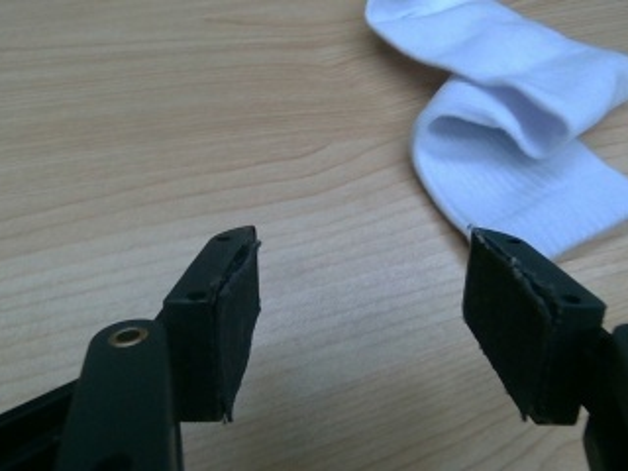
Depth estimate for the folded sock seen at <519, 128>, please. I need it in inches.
Close to 5.9 inches.
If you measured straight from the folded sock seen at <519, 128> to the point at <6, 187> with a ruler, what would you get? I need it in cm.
approx 18.4 centimetres
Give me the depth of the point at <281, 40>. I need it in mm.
205 millimetres or so.
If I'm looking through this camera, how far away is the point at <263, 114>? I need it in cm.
The camera is 17.7 centimetres from the point at <263, 114>.
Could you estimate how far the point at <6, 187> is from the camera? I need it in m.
0.153 metres or so.
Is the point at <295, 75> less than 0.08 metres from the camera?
Nope.
